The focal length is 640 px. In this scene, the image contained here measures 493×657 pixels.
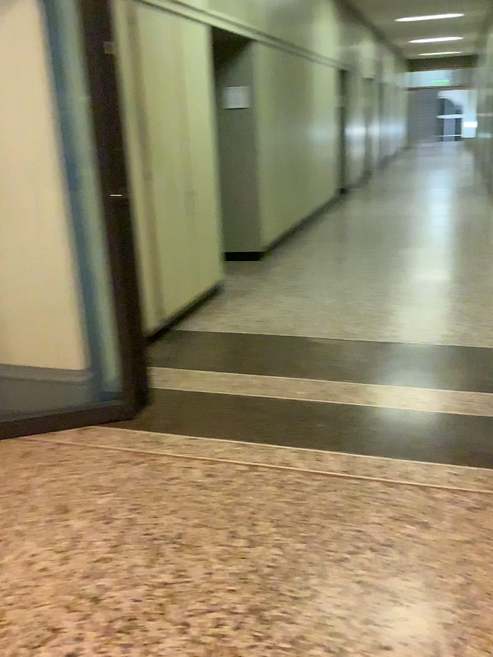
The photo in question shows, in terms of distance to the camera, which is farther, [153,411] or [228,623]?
[153,411]

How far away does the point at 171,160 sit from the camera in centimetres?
469

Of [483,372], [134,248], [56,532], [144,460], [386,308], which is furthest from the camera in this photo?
[386,308]

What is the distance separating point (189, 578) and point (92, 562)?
36 cm

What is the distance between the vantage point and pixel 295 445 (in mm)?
2986

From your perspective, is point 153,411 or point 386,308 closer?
point 153,411

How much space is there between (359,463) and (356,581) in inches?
29.0

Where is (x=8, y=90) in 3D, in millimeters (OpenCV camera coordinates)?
(-1128, -1123, 3002)

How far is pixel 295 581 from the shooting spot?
212cm

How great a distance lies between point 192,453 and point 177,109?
9.28 feet

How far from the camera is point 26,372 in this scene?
137 inches

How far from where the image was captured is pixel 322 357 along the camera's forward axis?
4011 mm

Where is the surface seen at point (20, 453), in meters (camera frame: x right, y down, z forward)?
(-1.06, 0.59, 3.02)

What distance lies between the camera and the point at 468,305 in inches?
185

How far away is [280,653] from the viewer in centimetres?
185

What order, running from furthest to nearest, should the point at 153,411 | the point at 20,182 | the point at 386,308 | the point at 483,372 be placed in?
the point at 386,308 > the point at 483,372 > the point at 153,411 > the point at 20,182

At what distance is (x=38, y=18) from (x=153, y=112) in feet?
4.95

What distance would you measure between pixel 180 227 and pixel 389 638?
3605 millimetres

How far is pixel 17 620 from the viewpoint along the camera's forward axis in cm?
201

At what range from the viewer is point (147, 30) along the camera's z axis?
4.22 m

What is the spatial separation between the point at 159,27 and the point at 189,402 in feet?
8.61

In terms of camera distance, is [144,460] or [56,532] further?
[144,460]

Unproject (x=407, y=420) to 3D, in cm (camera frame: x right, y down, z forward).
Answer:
(78, 45, 314)
